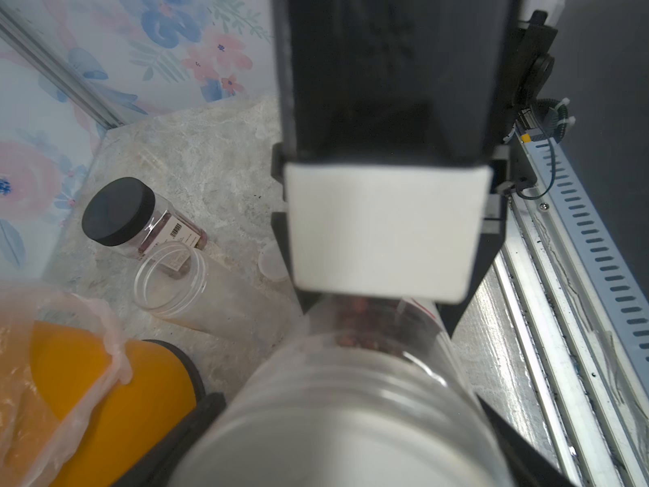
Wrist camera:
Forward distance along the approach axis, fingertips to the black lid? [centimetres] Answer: About 24.5 centimetres
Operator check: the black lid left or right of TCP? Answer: Left
